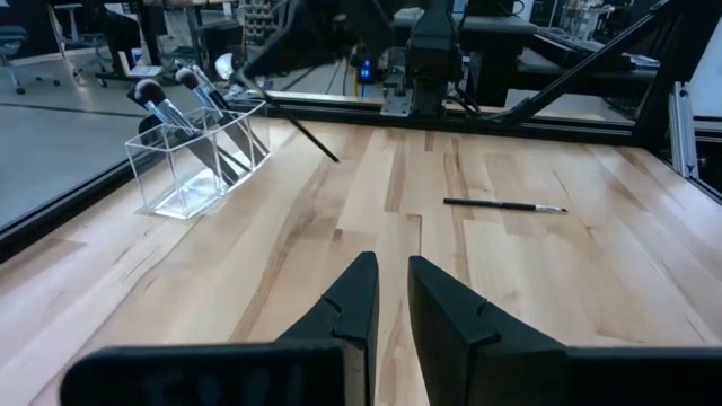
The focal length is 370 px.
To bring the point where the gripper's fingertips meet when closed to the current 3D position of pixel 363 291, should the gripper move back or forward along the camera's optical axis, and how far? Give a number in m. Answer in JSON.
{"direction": "back", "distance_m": 0.030}

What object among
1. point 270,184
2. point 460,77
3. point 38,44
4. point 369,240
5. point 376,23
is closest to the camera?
point 376,23

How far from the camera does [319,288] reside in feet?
0.99

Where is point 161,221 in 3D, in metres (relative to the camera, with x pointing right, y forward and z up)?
(-0.210, 0.376, -0.016)

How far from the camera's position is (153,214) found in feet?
1.27

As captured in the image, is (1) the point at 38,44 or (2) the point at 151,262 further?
(1) the point at 38,44

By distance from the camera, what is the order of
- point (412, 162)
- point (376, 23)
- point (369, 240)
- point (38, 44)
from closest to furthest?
point (376, 23), point (369, 240), point (412, 162), point (38, 44)

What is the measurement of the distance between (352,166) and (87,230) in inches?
12.08

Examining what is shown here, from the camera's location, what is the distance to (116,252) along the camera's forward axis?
1.087 ft

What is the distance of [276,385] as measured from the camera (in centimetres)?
3.7

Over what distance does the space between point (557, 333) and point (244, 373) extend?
0.957 ft

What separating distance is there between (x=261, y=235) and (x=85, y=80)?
4715 millimetres

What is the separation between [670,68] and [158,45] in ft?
14.30

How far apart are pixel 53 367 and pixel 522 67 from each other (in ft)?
3.23

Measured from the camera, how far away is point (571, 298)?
0.30 metres

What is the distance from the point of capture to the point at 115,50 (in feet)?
11.79

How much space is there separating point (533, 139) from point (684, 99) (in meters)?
0.21

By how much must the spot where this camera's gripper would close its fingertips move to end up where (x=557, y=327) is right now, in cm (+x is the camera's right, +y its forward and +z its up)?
(13.6, 16.4, -7.3)

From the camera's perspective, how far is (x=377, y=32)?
0.27 m

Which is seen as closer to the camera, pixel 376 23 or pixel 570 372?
pixel 570 372

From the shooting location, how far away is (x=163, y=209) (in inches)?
15.42

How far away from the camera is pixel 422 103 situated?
0.63 metres

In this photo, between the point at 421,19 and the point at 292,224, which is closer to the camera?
the point at 292,224

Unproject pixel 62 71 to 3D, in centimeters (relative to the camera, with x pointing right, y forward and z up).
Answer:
(-321.3, 384.9, 143.6)

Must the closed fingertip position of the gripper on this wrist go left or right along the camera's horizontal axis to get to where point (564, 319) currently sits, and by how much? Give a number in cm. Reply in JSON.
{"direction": "right", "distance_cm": 14.5}

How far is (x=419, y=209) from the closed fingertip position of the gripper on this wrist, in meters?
0.31

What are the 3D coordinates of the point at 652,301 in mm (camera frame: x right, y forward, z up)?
(240, 301, -79)
